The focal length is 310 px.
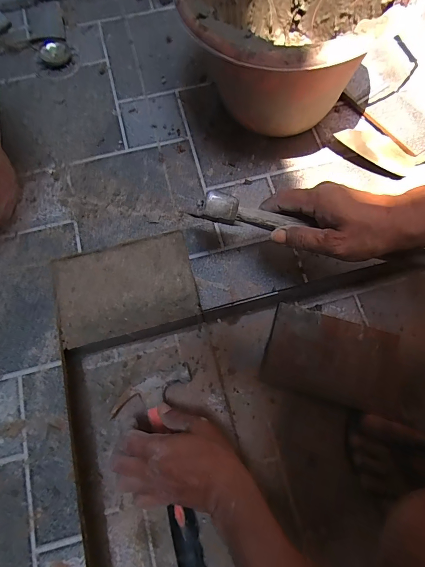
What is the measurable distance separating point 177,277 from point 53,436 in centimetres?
25.6

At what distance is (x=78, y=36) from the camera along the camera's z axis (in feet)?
1.880

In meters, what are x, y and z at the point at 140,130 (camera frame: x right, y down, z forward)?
(-0.120, -0.254, 0.516)

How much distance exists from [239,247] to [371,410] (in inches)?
11.88

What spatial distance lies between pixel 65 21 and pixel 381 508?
0.940 metres

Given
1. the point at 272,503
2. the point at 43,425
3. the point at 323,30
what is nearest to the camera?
the point at 43,425

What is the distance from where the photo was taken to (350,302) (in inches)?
20.22

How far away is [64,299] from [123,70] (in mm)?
417

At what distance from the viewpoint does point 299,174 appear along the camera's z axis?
48.7 centimetres

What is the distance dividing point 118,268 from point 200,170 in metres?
0.197

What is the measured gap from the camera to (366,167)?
0.477m

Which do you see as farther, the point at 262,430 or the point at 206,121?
the point at 206,121

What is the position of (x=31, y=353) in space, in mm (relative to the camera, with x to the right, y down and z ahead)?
(-242, 93, 414)

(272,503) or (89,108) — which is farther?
(89,108)

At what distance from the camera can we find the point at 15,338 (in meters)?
0.420

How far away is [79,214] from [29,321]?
0.556 feet

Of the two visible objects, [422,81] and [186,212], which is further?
[422,81]

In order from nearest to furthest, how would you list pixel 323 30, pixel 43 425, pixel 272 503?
pixel 43 425 < pixel 272 503 < pixel 323 30

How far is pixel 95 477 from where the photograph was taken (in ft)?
1.447

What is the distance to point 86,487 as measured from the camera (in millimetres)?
436

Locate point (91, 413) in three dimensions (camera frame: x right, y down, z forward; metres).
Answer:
(-0.182, 0.195, 0.468)

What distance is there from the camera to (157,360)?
489 millimetres

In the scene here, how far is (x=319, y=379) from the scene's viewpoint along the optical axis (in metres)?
0.466
